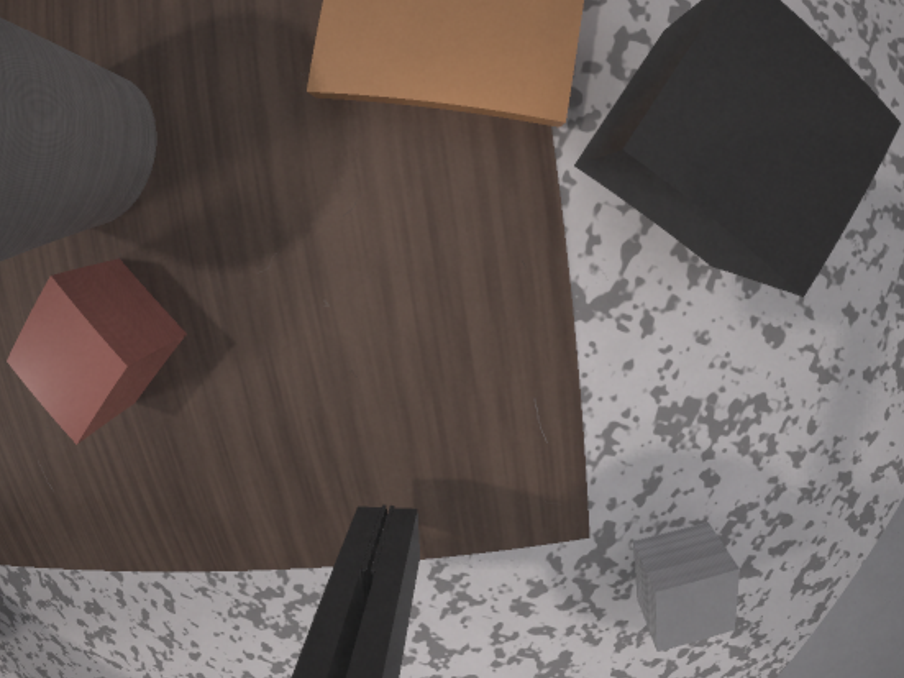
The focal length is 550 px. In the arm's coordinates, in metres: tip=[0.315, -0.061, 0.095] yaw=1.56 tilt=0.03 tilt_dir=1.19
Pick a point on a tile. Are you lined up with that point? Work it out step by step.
Tile: at (452, 48)
Going straight down, the gripper lands at: (399, 491)
Gap right in the image ≈ 0.018 m
Gap up in the image ≈ 0.127 m
Image right, in the arm's axes = (cos(yaw), sin(yaw)) = (cos(1.56), sin(1.56)) = (0.011, 1.000)
Image up, in the arm's axes = (-sin(yaw), cos(yaw)) = (-1.000, 0.011)
Move = gap right · image right + gap up · image up = 0.018 · (0.011, 1.000) + 0.127 · (-1.000, 0.011) = (-0.127, 0.019) m
Target = tip + move = (0.315, -0.061) + (-0.127, 0.019) = (0.188, -0.042) m
Distance to move = √((-0.127)² + 0.019²) = 0.128 m
Lined up (within 0.02 m)? 0.128 ≥ 0.02, so no
